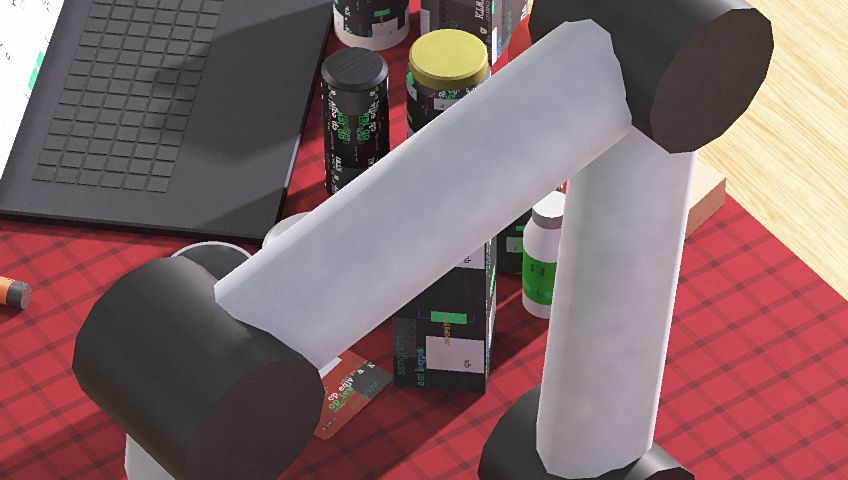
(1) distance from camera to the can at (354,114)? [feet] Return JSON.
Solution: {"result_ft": 8.8}
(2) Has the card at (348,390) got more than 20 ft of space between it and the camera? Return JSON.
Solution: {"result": false}
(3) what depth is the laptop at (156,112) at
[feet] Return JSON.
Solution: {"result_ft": 9.3}
